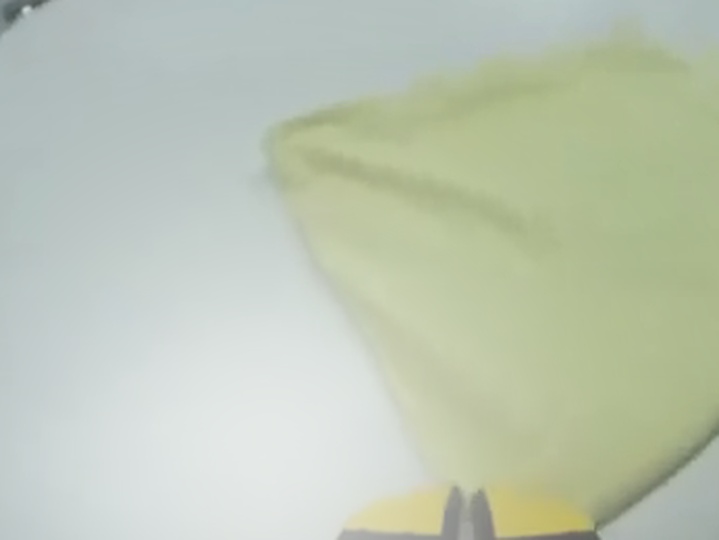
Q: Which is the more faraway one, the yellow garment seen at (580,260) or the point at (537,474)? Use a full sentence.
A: In this photo, of the yellow garment seen at (580,260) and the point at (537,474), the more distant one is the yellow garment seen at (580,260).
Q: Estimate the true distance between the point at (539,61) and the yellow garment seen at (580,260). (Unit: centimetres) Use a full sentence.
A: The direct distance between the point at (539,61) and the yellow garment seen at (580,260) works out to 15.6cm.
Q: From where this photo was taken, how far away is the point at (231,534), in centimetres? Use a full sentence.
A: The point at (231,534) is at a depth of 12.8cm.
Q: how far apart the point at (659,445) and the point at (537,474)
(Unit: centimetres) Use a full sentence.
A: The distance from the point at (659,445) to the point at (537,474) is 4.8cm.
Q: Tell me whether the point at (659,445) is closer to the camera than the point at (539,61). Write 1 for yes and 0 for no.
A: 1
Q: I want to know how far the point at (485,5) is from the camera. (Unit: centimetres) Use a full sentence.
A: In camera coordinates, the point at (485,5) has a depth of 30.6cm.
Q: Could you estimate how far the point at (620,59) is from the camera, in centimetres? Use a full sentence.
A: Measured from the camera, the point at (620,59) is 24.3cm away.
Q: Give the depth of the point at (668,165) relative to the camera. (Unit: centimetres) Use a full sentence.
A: From the viewpoint of this photo, the point at (668,165) is 18.9cm away.
